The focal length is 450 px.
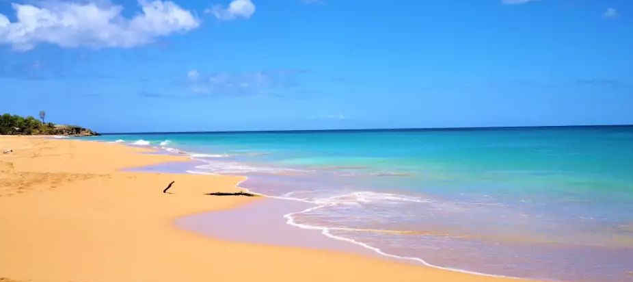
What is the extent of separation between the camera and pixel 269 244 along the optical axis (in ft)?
25.4

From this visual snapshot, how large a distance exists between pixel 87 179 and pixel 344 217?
414 inches

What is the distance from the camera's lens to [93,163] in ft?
81.4

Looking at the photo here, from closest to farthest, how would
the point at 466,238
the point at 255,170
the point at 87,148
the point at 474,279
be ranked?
the point at 474,279 → the point at 466,238 → the point at 255,170 → the point at 87,148

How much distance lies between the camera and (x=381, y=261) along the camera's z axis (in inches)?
265

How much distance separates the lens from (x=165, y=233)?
27.4 ft

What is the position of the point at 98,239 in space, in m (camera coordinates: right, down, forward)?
(-3.62, 1.65, 7.53)

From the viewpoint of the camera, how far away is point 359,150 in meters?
45.5

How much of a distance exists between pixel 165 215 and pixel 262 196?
12.4ft

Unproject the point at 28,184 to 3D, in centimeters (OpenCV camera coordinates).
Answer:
(-886, 134, 1397)

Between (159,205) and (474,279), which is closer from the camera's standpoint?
(474,279)

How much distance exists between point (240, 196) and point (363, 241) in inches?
243

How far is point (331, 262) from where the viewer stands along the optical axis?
6.64m

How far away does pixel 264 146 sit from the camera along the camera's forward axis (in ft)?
194

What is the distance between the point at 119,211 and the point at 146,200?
6.14 ft

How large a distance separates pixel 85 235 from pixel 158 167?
16.7 meters

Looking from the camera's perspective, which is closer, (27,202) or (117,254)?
(117,254)

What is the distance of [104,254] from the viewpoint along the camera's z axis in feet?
21.7

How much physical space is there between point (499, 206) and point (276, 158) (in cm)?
2263

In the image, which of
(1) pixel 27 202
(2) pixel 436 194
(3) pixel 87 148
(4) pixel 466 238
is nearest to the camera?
(4) pixel 466 238

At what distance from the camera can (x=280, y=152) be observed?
41.0 m

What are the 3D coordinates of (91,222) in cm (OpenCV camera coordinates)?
(-444, 161, 893)
